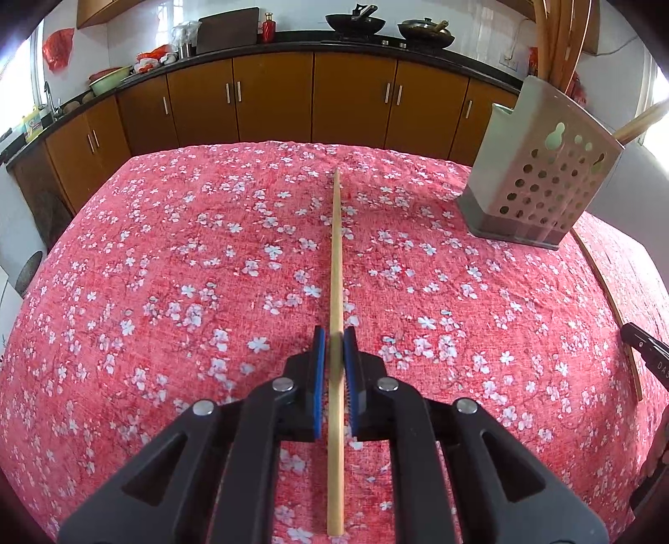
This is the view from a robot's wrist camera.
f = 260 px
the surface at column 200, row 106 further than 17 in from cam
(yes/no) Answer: yes
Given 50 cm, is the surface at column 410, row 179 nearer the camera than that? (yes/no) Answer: yes
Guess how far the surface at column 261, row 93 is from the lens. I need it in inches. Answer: Its depth is about 38.4 in.
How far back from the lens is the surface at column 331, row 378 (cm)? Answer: Roughly 11.5 cm.
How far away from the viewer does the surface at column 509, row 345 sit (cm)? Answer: I'd estimate 13.3 cm.
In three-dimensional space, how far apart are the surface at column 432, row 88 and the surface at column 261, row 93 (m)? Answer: Close to 0.824 m.
